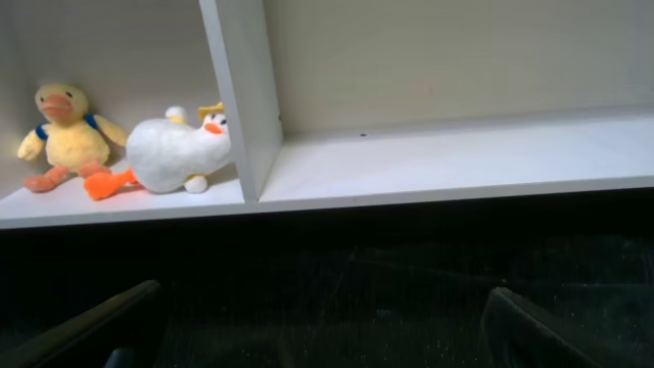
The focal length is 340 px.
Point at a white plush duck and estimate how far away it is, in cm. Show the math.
Pixel: (178, 152)
Opposite edges: (154, 119), (159, 192)
Size in the image = sqrt((159 - 154)^2 + (192 - 119)^2) = 73 px
True size: about 7.6 cm
Distance from the camera = focal length * true size / size in the image = 340 * 7.6 / 73 = 35.4 cm
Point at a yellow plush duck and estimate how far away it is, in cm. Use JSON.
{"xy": [68, 136], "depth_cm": 40.1}
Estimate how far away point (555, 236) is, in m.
0.363
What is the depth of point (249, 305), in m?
0.326
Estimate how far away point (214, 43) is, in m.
0.272
